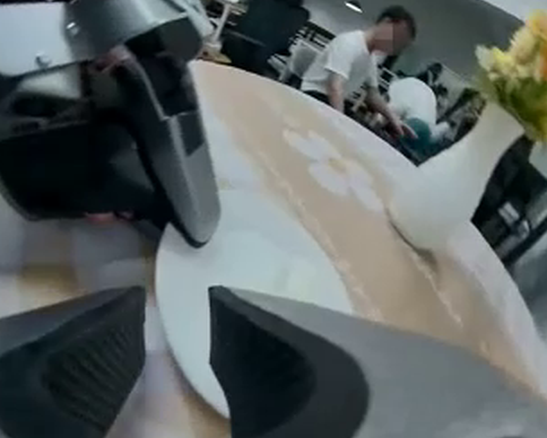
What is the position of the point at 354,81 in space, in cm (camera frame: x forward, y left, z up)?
(139.8, -47.3, 70.9)

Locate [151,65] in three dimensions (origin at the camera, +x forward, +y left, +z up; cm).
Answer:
(10.7, 5.5, 7.4)

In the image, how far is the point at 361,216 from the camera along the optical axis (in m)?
0.350

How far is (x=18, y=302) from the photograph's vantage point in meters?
0.087

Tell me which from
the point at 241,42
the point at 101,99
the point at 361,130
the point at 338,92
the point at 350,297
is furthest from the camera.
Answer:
the point at 338,92

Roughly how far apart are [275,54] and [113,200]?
1506 millimetres

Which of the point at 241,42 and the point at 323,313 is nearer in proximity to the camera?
the point at 323,313

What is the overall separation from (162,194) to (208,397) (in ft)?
0.330

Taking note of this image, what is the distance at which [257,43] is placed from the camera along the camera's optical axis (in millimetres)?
1179

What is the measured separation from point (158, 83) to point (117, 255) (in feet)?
0.322

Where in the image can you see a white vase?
(458, 183)

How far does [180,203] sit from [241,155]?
0.175 metres

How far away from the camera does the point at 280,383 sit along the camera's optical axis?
0.080 meters

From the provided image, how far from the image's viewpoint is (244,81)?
515 millimetres

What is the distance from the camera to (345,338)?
0.080m

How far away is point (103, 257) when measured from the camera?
0.130 m

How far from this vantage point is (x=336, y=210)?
0.325m

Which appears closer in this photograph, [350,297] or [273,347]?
[273,347]
